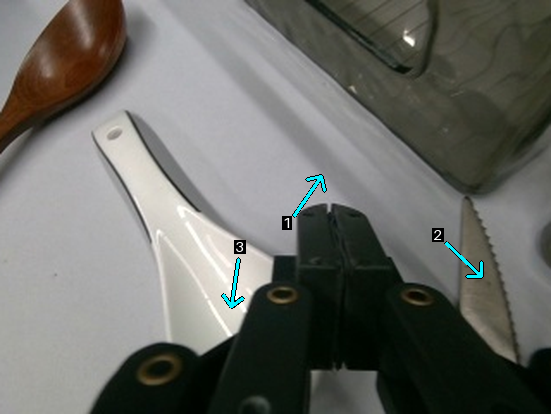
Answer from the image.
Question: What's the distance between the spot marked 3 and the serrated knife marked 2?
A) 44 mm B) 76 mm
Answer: B) 76 mm

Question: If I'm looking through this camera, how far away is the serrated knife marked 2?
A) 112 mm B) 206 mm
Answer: A) 112 mm

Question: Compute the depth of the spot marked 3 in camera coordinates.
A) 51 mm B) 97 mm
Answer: B) 97 mm

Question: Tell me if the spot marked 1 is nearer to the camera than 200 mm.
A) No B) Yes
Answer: B) Yes

